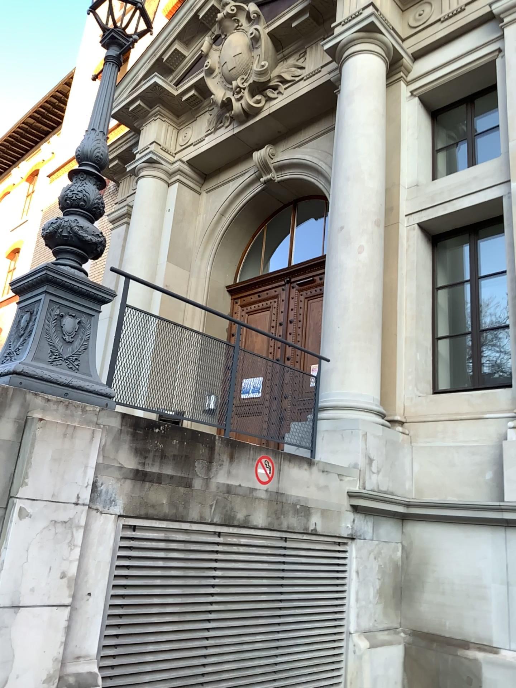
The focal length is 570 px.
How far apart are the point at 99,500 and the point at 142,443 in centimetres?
39

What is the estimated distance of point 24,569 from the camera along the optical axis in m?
2.61

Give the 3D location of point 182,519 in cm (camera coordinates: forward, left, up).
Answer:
(344, 45, -110)

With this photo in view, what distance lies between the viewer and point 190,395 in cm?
420

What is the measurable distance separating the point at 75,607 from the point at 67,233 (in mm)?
2117

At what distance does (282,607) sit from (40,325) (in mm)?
2498

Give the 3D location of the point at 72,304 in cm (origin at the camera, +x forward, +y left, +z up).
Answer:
(336, 108, 19)

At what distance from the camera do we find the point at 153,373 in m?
3.92

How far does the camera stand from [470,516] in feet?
15.5

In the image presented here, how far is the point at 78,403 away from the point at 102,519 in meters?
0.63

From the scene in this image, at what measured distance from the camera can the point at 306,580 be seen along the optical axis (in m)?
4.17

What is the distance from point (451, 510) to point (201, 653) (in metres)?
2.43

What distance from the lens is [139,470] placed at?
324 centimetres

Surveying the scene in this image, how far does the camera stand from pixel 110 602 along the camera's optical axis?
118 inches

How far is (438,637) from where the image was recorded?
4598mm

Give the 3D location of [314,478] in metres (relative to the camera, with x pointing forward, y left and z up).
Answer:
(4.36, -0.44, -1.08)

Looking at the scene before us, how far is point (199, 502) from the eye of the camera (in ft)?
11.6

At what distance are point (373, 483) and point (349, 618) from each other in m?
1.10
